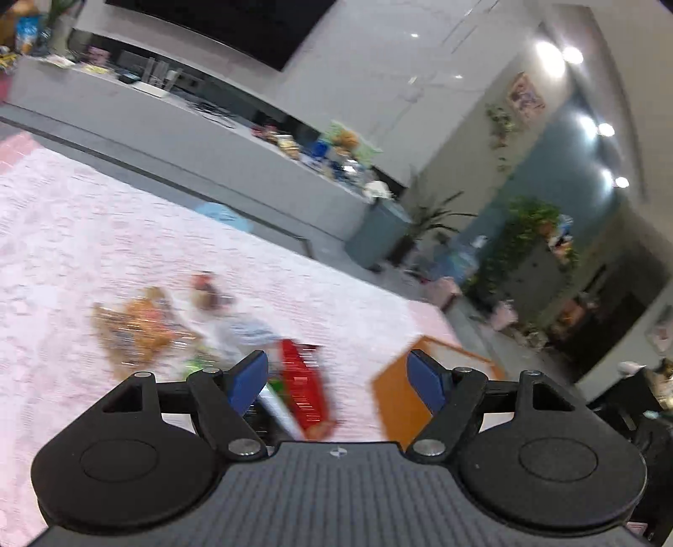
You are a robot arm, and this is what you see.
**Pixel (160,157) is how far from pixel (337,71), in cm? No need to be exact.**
Around 108 cm, point to point.

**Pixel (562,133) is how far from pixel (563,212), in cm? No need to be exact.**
Around 92 cm, point to point.

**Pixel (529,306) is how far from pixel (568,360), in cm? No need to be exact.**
Around 213 cm, point to point.

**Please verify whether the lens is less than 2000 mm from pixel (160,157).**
yes

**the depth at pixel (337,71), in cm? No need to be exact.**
The camera is 151 cm from pixel (337,71).

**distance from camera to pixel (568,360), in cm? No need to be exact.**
396 cm.

